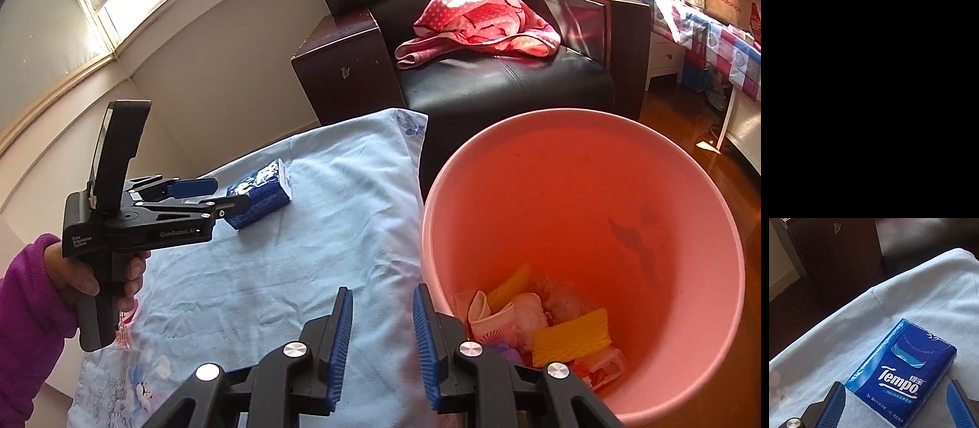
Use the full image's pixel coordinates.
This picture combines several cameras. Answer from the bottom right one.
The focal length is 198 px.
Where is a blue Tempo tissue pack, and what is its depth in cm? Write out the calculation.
Position in the image: (903, 370)
Opposite edges: (872, 410), (930, 332)
Apparent span = sqrt((930 - 872)^2 + (410 - 332)^2) = 97 px
Real span: about 7.3 cm
Distance from the camera = focal length * real span / apparent span = 198 * 7.3 / 97 = 14.9 cm
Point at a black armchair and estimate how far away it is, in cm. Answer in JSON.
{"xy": [931, 220], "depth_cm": 55.5}
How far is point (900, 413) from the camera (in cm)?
12.5
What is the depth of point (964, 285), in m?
0.20
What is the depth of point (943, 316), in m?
0.19
